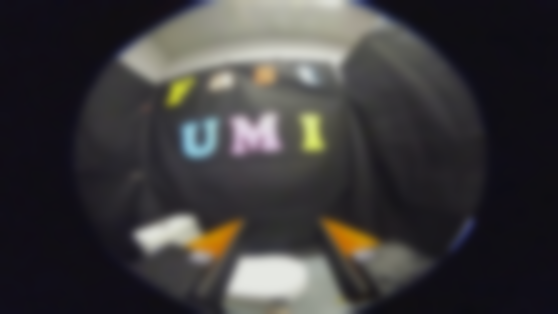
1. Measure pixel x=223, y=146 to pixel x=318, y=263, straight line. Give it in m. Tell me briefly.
Approximately 1.055 metres.
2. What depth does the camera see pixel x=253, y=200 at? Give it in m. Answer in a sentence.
I'd say 0.811 metres.
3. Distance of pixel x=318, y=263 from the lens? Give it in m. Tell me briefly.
0.675 metres from the camera.
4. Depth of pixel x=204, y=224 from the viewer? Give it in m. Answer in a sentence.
The depth is 0.759 metres.
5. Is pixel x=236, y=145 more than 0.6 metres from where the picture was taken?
yep
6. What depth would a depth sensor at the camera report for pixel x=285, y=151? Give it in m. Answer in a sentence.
I'd estimate 0.870 metres.
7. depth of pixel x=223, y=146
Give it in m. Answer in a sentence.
I'd estimate 0.820 metres.
